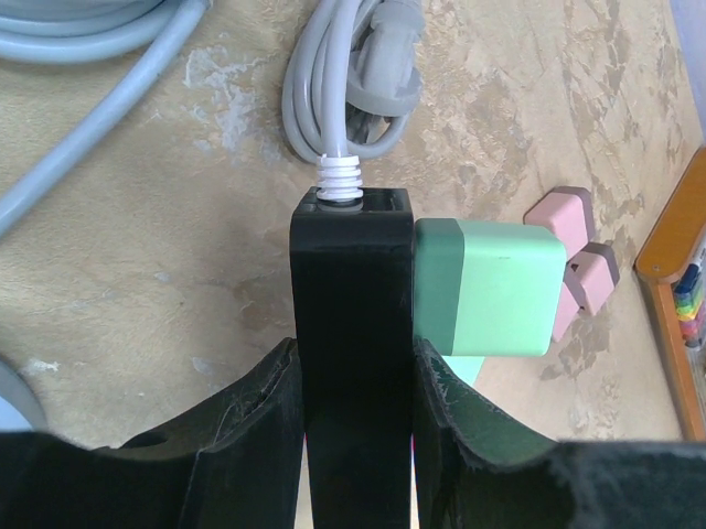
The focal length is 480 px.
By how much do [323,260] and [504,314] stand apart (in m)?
0.06

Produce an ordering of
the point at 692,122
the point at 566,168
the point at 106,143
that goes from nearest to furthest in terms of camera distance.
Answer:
1. the point at 106,143
2. the point at 566,168
3. the point at 692,122

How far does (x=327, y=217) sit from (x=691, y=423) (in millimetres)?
681

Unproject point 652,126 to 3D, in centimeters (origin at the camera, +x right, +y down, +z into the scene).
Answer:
(27.4, -12.7, 41.4)

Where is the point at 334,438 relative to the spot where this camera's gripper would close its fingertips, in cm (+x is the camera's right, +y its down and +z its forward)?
(-0.7, 2.2, -1.6)

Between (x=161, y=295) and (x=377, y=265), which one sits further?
(x=161, y=295)

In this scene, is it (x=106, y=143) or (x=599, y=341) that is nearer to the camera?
(x=106, y=143)

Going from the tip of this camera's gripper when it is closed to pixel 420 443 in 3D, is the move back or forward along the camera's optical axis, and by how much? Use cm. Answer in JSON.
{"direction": "back", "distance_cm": 3.4}

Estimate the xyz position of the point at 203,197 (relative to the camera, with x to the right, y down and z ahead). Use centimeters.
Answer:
(-5.9, -2.6, 19.2)

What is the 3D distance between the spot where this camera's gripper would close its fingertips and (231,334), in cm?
8.2

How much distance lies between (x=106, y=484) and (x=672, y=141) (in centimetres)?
54.4

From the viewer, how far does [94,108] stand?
0.511ft

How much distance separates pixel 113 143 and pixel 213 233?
0.157 feet

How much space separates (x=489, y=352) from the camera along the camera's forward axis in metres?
0.15

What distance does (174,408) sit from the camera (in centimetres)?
20.1

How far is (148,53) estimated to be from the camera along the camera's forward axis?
14.9cm

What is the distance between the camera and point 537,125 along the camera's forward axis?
31.2 centimetres

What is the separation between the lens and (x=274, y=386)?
10.2cm

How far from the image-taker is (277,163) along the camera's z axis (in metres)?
0.21

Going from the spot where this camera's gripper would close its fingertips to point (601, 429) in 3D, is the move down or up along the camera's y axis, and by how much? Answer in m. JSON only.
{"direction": "down", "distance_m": 0.143}

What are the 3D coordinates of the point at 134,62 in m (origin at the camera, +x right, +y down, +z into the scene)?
(-0.076, -0.070, 0.169)

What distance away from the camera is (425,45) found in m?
0.24

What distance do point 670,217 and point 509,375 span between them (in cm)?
26.2

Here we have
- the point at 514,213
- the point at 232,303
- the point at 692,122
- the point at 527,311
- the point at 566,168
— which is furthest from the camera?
the point at 692,122

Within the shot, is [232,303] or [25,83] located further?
[232,303]

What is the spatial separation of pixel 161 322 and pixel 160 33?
10.4cm

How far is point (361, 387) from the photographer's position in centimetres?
12.6
